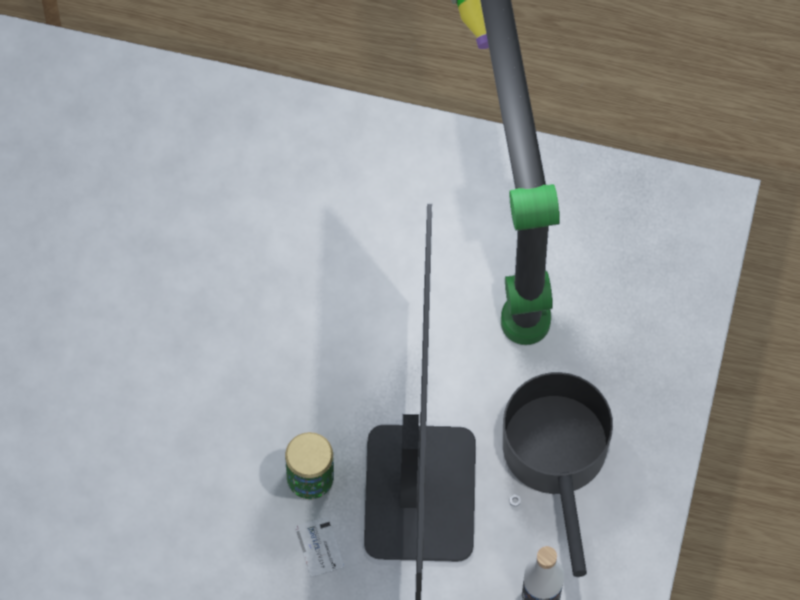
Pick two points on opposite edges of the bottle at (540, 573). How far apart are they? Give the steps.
Real size ≈ 5.8 cm
Edge pixels: (524, 573), (563, 573)
Size in pixels = 563 - 524 = 39 px
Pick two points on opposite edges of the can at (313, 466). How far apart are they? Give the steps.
Real size ≈ 7.2 cm
Edge pixels: (286, 466), (333, 466)
Size in pixels = 333 - 286 = 47 px
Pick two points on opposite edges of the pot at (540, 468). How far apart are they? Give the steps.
Real size ≈ 13.7 cm
Edge pixels: (506, 462), (593, 478)
Size in pixels = √((593 - 506)² + (478 - 462)²) = 88 px
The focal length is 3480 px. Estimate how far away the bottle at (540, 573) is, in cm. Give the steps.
Depth = focal length × real size / size in pixels = 3480 × 5.8 / 39 = 517.5 cm
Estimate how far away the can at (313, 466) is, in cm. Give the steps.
Depth = focal length × real size / size in pixels = 3480 × 7.2 / 47 = 533.1 cm
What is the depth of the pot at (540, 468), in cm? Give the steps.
Depth = focal length × real size / size in pixels = 3480 × 13.7 / 88 = 541.8 cm
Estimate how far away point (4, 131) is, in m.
5.63
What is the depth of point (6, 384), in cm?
546.9
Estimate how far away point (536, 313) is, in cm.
542.7
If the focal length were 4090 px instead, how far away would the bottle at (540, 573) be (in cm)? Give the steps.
Depth = focal length × real size / size in pixels = 4090 × 5.8 / 39 = 608.3 cm
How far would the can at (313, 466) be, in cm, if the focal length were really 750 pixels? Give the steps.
Depth = focal length × real size / size in pixels = 750 × 7.2 / 47 = 114.9 cm
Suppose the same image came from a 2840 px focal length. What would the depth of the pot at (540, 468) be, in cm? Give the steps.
Depth = focal length × real size / size in pixels = 2840 × 13.7 / 88 = 442.1 cm
